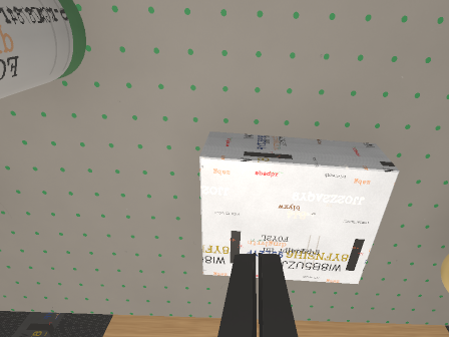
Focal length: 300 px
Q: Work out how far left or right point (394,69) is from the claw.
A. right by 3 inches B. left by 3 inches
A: A. right by 3 inches
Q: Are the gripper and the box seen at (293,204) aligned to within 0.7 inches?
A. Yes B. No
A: B. No
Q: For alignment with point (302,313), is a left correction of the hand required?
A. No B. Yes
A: A. No
